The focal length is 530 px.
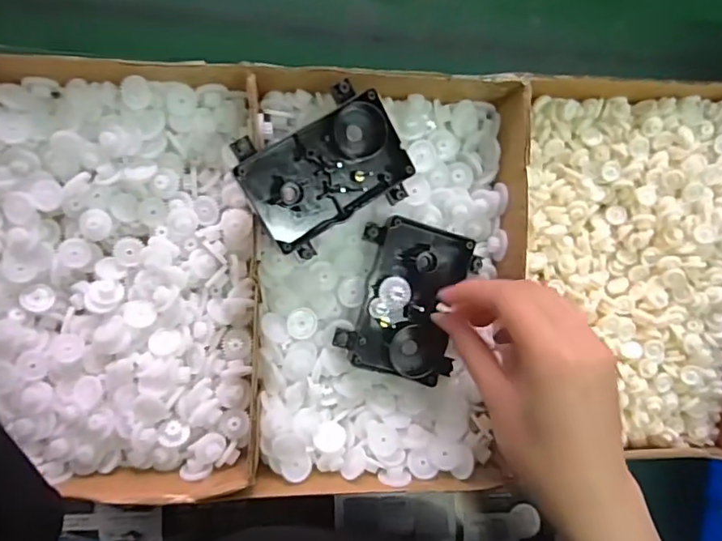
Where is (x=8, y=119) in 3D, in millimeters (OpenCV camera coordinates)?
(-219, -94, 322)

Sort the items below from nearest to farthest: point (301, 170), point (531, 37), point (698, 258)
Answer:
1. point (301, 170)
2. point (698, 258)
3. point (531, 37)

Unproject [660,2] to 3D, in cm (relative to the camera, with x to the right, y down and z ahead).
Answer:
(22.2, -20.0, 40.7)

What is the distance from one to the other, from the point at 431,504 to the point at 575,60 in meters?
0.345

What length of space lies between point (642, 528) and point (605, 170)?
223 mm

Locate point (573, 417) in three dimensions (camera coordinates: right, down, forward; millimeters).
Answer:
(105, 73, 271)

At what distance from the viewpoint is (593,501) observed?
278mm

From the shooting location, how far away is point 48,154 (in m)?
0.335

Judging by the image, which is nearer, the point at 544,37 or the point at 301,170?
the point at 301,170

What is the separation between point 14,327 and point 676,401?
444mm

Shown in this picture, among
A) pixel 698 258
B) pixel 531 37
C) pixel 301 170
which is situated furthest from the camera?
pixel 531 37

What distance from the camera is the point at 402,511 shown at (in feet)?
1.269

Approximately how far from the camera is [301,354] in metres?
0.347

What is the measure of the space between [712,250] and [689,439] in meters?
0.135

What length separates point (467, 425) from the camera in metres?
0.365

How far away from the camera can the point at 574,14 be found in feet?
1.333

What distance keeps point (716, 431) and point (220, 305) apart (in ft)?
1.198

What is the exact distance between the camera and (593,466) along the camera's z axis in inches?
10.90

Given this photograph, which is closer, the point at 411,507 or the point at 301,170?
the point at 301,170

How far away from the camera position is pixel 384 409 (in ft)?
1.182

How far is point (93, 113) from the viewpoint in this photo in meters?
0.335

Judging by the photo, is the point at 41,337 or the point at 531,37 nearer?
the point at 41,337

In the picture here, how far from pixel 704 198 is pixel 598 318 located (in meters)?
0.106
